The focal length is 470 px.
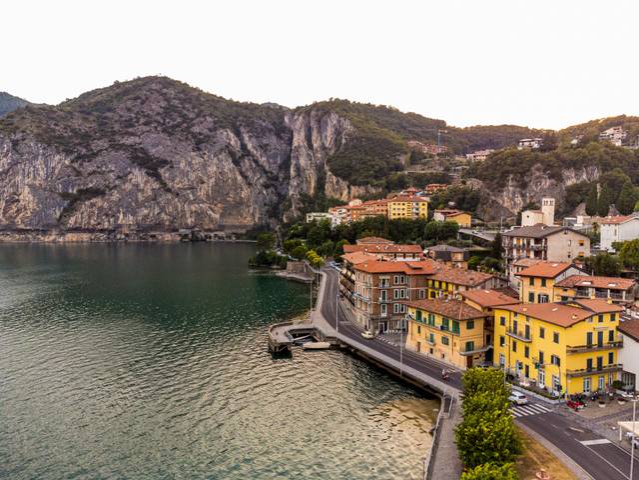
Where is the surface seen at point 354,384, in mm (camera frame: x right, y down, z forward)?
(3627, 14762, 48562)

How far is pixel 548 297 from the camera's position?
52.6 m

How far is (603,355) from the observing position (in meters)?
39.6

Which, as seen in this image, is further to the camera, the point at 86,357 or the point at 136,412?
the point at 86,357

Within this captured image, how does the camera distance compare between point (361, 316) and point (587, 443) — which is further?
point (361, 316)

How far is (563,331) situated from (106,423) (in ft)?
129

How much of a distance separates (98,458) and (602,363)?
4078 centimetres

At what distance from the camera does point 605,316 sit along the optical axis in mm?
39969

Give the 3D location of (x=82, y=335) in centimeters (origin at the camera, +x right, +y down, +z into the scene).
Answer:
(-3407, 1370, 6819)

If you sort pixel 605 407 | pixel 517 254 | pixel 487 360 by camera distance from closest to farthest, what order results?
1. pixel 605 407
2. pixel 487 360
3. pixel 517 254

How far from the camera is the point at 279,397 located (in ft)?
151

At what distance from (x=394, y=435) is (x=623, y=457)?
15.4 meters

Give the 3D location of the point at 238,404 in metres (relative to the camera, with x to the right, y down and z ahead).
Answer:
(-7.64, 15.42, 44.56)

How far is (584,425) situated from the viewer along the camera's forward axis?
3394cm

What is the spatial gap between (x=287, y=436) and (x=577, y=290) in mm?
34229

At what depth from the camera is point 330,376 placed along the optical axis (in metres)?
51.2

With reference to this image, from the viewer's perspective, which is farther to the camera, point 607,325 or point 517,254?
point 517,254

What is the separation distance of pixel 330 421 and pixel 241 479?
10.4 meters

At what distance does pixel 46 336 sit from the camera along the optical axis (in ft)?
222

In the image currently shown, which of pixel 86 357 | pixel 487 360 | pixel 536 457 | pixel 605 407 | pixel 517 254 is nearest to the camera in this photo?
pixel 536 457

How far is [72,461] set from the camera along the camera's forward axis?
1384 inches

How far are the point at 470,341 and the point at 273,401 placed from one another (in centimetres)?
2042

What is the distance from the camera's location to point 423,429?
38281mm
